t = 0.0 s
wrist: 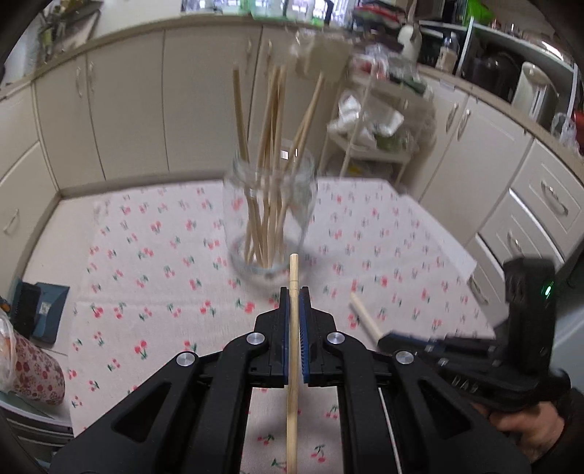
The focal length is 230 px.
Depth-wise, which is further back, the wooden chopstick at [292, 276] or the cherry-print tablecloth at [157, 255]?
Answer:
The cherry-print tablecloth
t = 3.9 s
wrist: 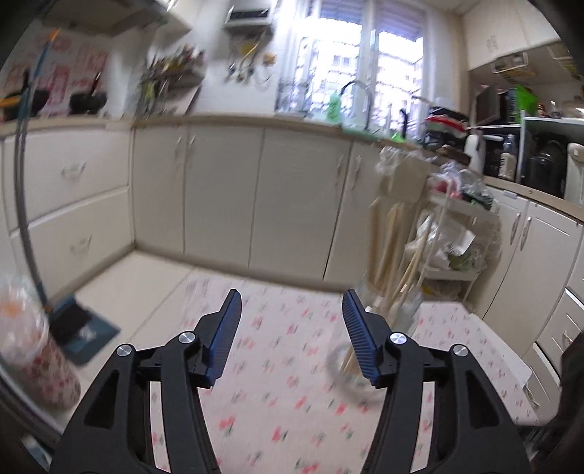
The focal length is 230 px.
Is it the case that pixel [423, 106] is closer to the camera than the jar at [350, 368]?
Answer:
No
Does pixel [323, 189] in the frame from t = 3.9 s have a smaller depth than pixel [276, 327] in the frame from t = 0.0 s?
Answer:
No
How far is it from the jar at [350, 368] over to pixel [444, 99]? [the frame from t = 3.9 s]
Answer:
161.7 centimeters
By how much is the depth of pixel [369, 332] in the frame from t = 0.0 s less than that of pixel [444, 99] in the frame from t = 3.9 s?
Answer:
79.8 centimeters
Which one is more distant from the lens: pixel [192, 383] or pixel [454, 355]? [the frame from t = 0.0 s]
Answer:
Pixel [454, 355]
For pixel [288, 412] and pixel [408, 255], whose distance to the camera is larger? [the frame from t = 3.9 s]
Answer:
Pixel [408, 255]
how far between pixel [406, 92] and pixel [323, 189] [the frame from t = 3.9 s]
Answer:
121.8 centimeters
